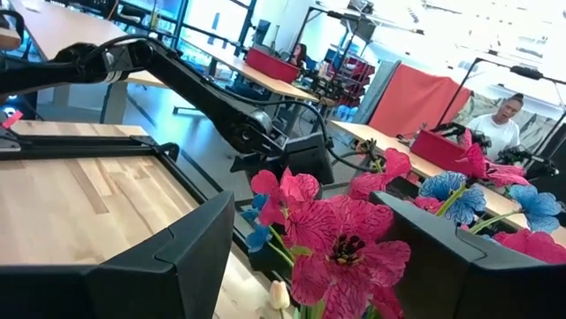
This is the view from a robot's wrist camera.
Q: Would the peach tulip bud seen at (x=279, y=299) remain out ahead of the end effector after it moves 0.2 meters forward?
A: yes
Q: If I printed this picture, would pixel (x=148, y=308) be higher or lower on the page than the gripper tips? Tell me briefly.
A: In the picture, pixel (x=148, y=308) appears lower than the gripper tips.
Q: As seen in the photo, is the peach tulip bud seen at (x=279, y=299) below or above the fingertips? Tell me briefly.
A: The peach tulip bud seen at (x=279, y=299) appears below the fingertips in the photo.
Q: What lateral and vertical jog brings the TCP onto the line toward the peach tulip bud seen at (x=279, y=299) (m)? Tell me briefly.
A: Translate 0.013 meters left and 0.332 meters down.
